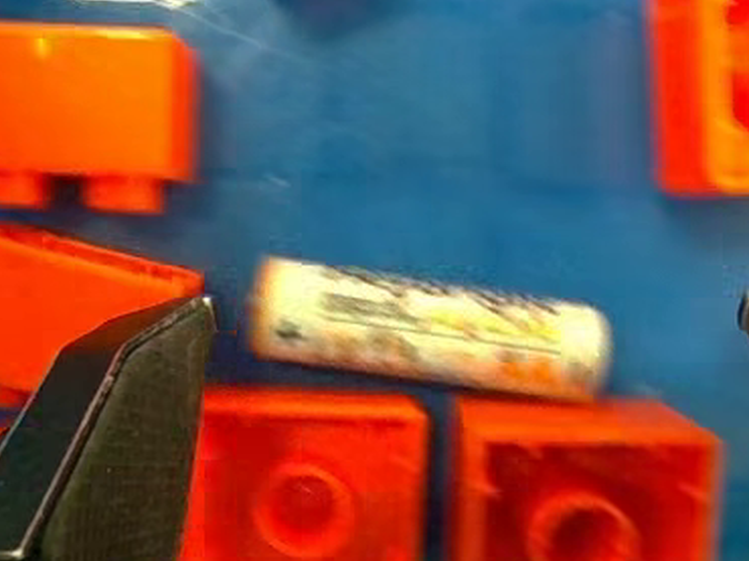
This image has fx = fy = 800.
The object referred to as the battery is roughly 57 millimetres long.
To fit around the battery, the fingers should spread 15 millimetres.
